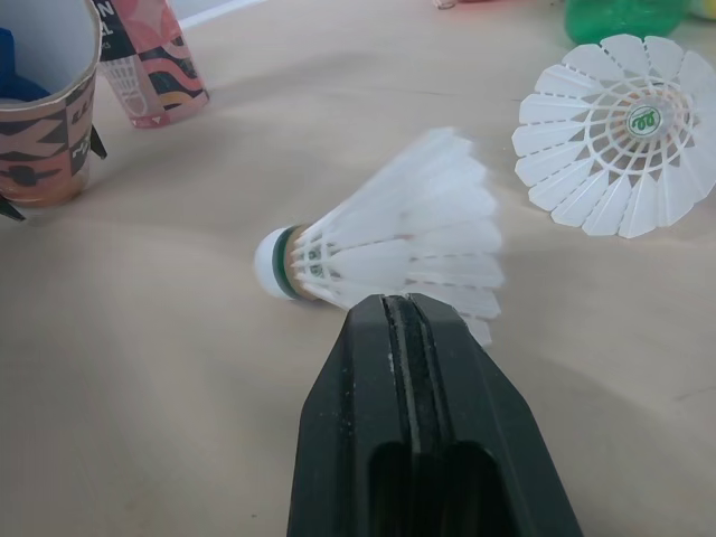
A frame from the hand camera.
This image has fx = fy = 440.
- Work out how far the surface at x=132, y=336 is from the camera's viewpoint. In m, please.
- Roughly 0.146 m
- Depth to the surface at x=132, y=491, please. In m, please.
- Roughly 0.101 m
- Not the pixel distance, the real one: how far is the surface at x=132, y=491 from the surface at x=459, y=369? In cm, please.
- Roughly 8.6 cm
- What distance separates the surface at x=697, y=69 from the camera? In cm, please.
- Roughly 13.8 cm
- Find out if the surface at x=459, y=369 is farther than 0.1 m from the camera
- No
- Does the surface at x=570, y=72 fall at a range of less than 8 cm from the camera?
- No
